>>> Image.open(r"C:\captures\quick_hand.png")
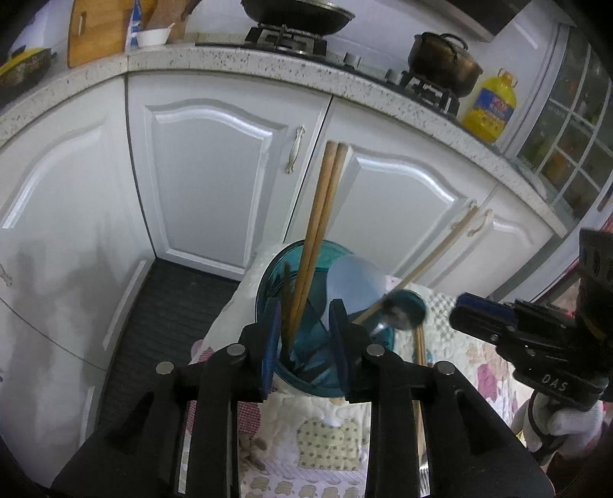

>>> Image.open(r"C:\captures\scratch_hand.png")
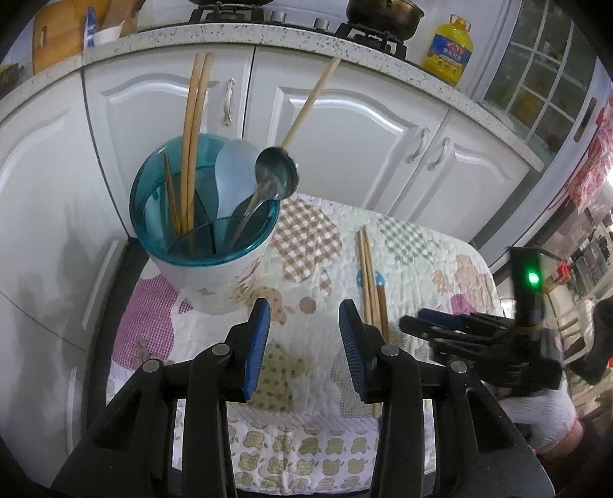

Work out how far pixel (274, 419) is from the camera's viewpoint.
The camera's distance to pixel (274, 419) comes out to 17.8 centimeters.
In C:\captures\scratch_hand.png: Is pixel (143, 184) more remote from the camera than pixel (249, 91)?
no
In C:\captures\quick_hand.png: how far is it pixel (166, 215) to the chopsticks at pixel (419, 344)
The direct distance between pixel (166, 215) and the chopsticks at pixel (419, 344) works out to 69.8 centimeters.
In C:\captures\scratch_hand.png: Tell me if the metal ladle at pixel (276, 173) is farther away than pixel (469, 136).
no
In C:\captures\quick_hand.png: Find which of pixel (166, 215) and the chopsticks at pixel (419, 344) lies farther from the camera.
Of pixel (166, 215) and the chopsticks at pixel (419, 344), the more remote from the camera is pixel (166, 215).
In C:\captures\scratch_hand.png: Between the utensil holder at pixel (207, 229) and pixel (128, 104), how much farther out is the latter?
Seen from the camera, pixel (128, 104) lies further off than the utensil holder at pixel (207, 229) by about 17.7 centimeters.
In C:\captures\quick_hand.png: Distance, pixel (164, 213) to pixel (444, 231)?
The Euclidean distance from pixel (164, 213) to pixel (444, 231) measures 78.8 centimeters.
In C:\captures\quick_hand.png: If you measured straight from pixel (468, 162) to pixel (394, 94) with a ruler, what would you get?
A straight line from pixel (468, 162) to pixel (394, 94) would be 23.1 centimeters long.
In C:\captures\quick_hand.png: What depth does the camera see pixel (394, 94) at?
The camera is separated from pixel (394, 94) by 31.1 centimeters.
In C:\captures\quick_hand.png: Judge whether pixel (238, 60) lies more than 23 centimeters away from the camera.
yes
